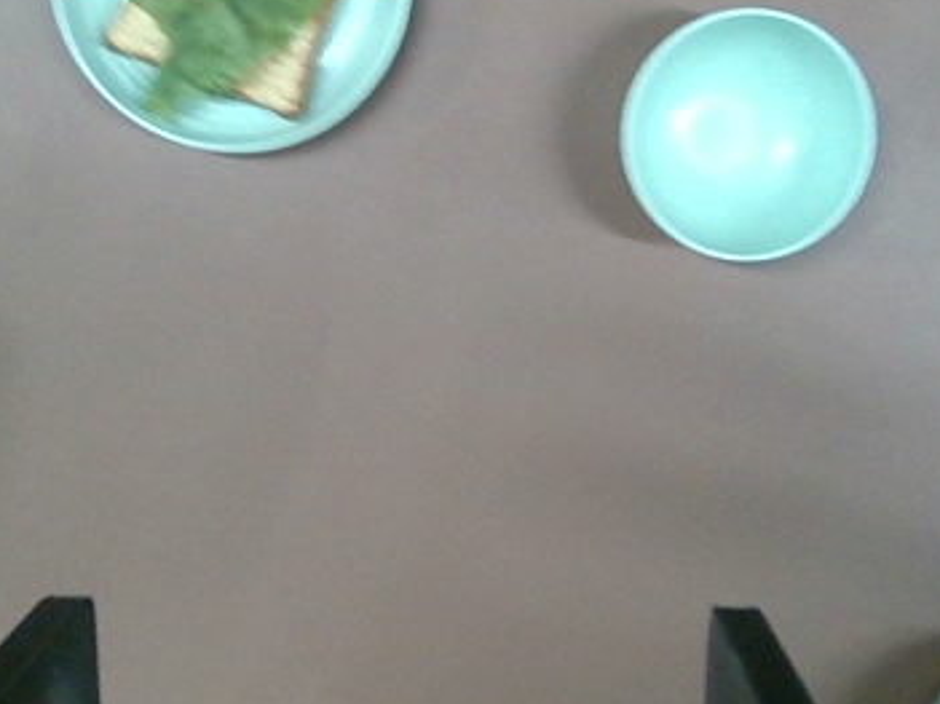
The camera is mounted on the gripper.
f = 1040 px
* **the bowl seen at (748, 113) measured width (inches):** 5
* **the bowl seen at (748, 113) camera range (inches):** 24
